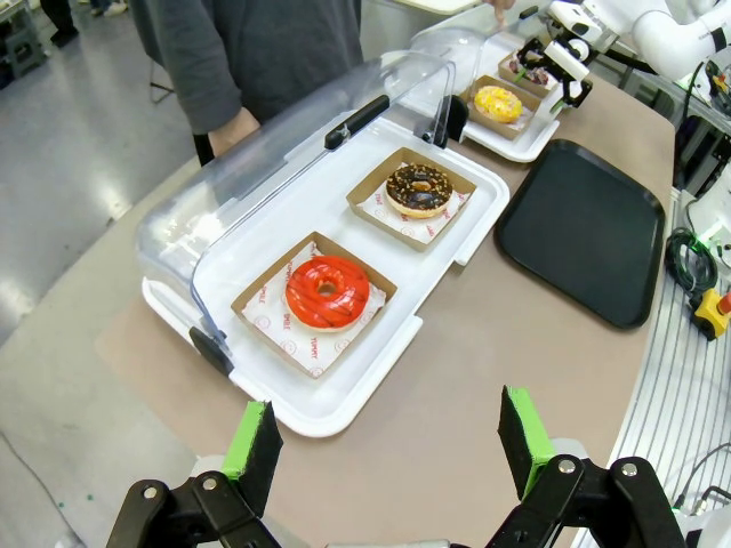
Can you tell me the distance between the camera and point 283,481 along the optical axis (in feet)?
1.265

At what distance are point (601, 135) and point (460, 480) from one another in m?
0.739

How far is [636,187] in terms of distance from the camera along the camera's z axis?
655 mm

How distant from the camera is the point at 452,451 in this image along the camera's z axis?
1.352 feet

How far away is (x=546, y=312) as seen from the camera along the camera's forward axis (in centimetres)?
50.7

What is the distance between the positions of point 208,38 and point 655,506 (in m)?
0.635

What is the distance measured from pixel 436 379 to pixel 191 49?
1.758ft

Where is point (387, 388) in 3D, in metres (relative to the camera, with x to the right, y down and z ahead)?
(0.025, 0.119, 0.445)

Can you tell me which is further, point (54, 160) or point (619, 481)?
point (54, 160)

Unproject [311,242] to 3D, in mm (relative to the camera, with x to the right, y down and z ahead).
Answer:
(-67, -46, 507)

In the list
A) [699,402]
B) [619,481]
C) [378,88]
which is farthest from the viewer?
[699,402]

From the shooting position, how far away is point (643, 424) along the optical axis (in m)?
0.563

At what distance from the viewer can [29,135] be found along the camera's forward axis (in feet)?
6.293

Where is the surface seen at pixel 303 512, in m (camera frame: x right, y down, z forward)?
(-0.063, 0.234, 0.370)

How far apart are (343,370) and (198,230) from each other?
0.212 metres

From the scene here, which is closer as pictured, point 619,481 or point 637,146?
point 619,481

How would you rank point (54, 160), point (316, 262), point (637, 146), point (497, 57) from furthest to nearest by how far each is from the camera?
point (54, 160), point (497, 57), point (637, 146), point (316, 262)

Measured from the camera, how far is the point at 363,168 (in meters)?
0.604

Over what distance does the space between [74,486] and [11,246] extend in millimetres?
1239

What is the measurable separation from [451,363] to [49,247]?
1879mm

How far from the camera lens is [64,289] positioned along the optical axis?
1391 mm

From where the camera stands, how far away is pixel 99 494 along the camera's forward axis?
3.315 feet

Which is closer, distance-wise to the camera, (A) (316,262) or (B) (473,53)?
(A) (316,262)
